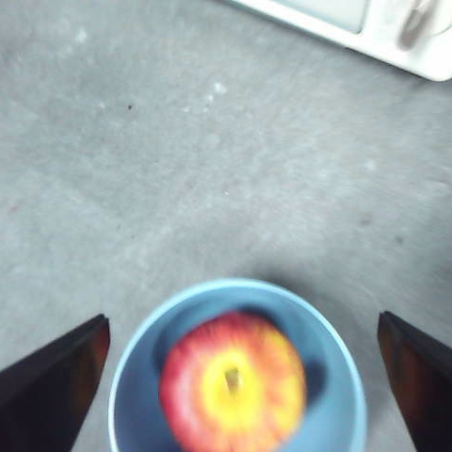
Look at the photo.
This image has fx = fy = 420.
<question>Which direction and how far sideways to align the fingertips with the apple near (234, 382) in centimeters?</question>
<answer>0.5 to the left</answer>
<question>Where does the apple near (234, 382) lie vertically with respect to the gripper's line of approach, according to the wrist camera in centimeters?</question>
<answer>6.7 down</answer>
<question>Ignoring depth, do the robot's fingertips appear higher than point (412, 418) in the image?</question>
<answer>yes</answer>
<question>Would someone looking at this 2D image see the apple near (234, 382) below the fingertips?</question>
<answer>yes</answer>
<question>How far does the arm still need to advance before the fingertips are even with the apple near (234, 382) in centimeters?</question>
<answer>5.3</answer>
